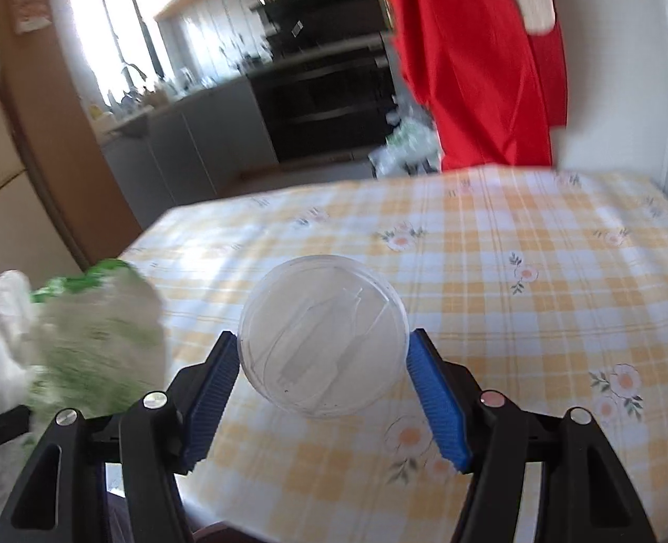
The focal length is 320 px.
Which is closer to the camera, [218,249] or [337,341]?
[337,341]

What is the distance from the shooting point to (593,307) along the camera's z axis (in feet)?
0.871

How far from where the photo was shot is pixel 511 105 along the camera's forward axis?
0.432 meters

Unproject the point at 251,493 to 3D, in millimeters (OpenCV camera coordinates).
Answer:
(-68, 191, 223)

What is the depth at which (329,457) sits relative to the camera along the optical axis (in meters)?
0.240

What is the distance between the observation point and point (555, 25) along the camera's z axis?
11.32 inches

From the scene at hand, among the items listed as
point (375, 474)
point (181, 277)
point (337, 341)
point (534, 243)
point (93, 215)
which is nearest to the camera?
point (337, 341)

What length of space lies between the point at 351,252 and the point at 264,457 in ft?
0.969

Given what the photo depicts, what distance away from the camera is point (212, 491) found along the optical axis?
0.747 feet

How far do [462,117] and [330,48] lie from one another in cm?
153.9

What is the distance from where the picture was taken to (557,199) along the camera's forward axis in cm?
42.3

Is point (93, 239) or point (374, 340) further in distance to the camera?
point (93, 239)

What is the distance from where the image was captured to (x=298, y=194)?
2.172 feet

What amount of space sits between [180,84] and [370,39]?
65.31 inches

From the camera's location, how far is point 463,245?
0.404 meters

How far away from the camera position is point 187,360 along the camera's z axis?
36.5 cm

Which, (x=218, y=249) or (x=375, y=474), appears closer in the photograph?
(x=375, y=474)

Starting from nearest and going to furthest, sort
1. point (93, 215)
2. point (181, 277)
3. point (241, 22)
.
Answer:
point (181, 277) < point (93, 215) < point (241, 22)

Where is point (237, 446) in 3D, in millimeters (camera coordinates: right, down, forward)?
(-89, 165, 263)

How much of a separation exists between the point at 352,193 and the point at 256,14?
7.815 ft

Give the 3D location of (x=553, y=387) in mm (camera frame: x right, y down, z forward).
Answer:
(193, 104, 224)

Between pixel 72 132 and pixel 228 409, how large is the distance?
4.455ft

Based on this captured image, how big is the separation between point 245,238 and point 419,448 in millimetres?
460
